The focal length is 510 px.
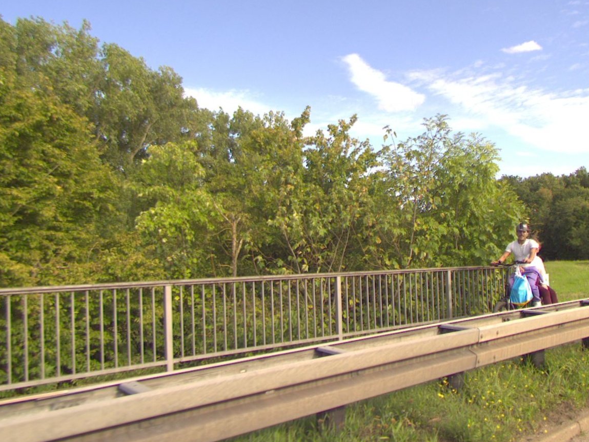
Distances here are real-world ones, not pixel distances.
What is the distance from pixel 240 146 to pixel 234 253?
2.91 metres

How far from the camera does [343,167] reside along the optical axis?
44.6 ft

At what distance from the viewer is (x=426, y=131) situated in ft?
32.5

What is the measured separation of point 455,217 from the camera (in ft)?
32.1

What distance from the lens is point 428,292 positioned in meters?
9.10

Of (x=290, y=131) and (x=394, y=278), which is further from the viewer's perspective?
(x=290, y=131)

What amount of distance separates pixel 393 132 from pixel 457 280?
2.72m

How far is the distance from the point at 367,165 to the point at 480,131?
4470mm

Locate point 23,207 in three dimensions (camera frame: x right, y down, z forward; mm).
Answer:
(-5282, -253, 10215)

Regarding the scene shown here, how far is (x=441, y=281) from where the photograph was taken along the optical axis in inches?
379

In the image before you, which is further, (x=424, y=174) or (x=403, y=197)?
(x=403, y=197)

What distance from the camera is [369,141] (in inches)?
507

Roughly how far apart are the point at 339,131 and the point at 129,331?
25.1 ft

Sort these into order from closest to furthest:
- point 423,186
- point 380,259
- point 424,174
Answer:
1. point 424,174
2. point 423,186
3. point 380,259

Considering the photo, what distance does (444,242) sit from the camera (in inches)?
377

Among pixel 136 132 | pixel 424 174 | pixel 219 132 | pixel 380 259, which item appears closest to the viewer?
pixel 424 174

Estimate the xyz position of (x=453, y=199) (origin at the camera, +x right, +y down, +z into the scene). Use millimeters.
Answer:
(3082, -397, 9695)

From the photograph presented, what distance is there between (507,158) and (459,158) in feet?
2.68

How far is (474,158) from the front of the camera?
9174 mm

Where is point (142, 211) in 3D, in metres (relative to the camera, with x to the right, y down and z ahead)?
(-3.65, -0.22, 12.55)

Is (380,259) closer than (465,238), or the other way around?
(380,259)

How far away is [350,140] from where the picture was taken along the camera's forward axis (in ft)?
44.0

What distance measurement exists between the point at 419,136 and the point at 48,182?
809cm
